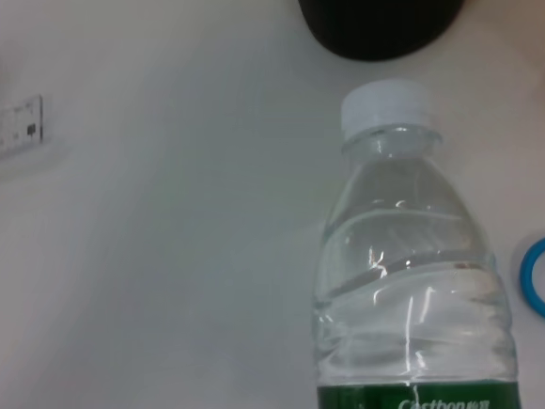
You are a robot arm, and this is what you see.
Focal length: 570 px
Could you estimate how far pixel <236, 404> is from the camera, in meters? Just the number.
0.242

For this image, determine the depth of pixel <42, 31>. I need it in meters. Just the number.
0.335

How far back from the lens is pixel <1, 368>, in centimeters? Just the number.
27.6

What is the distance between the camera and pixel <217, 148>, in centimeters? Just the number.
28.1

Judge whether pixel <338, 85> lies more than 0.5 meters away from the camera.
no

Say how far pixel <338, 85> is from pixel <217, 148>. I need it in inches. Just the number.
2.6

